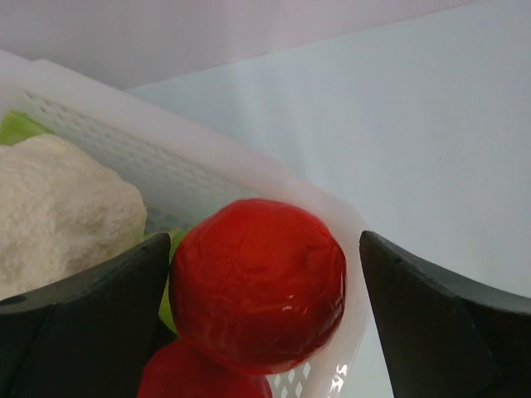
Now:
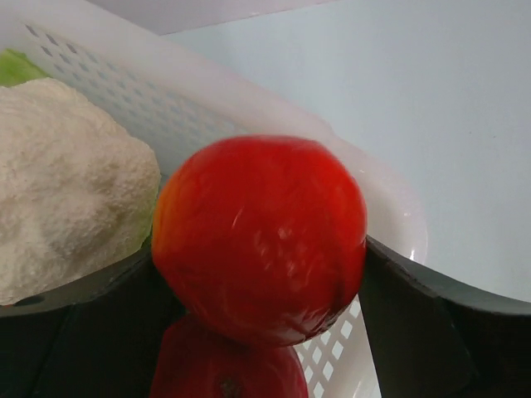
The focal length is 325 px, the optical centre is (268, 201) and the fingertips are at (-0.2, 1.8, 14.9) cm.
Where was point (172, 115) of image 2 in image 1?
[154, 160]
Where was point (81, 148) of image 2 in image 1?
[73, 195]
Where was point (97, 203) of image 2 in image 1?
[88, 243]
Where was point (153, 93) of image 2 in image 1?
[136, 143]
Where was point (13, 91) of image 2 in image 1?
[15, 150]
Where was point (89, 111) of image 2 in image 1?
[80, 162]
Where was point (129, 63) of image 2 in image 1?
[113, 120]
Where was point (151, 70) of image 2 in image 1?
[132, 125]
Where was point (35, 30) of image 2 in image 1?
[33, 96]
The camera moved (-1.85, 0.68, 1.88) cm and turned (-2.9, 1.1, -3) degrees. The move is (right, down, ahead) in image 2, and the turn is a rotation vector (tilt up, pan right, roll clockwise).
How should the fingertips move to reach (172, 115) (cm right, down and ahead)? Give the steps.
Match in image 1: (154, 160)
Lens distortion: small
Corrected for the turn = (154, 160) rotated by (2.9, -1.1, 3) degrees = (149, 137)
Parallax in x = 149 - 172 = -23 px
Pixels from centre = 149 - 268 = -119 px
Depth = (focal length * move right - pixels from centre * move ahead) / parallax = (325 * (-1.85) - (-119) * 1.88) / (-23) = (-601.25 - (-223.72)) / (-23) = -377.53 / (-23) = 16.4 cm
Right of the camera = (x - centre x) * depth / focal length = (172 - 268) * 16.4 / 325 = -4.8 cm
Down from the camera = (y - centre y) * depth / focal length = (115 - 201) * 16.4 / 325 = -4.3 cm
Offset = (right, down, depth) - fingertips = (-4.8, -4.3, 16.4) - (-0.2, 1.8, 14.9) = (-4.6, -6.1, 1.5) cm
Between the fingers? no
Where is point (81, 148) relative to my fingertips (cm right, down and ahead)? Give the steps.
Match in image 1: (73, 195)
Lens distortion: small
Corrected for the turn = (73, 195) rotated by (2.9, -1.1, 3) degrees = (65, 168)
Parallax in y = 168 - 148 = 20 px
Pixels from centre = 168 - 201 = -33 px
Depth = (focal length * move down - pixels from centre * move ahead) / parallax = (325 * 0.68 - (-33) * 1.88) / 20 = (221 - (-62.04)) / 20 = 283.04 / 20 = 14.2 cm
Right of the camera = (x - centre x) * depth / focal length = (81 - 268) * 14.2 / 325 = -8.2 cm
Down from the camera = (y - centre y) * depth / focal length = (148 - 201) * 14.2 / 325 = -2.3 cm
Offset = (right, down, depth) - fingertips = (-8.2, -2.3, 14.2) - (-0.2, 1.8, 14.9) = (-8.0, -4.1, -0.7) cm
Between the fingers? no
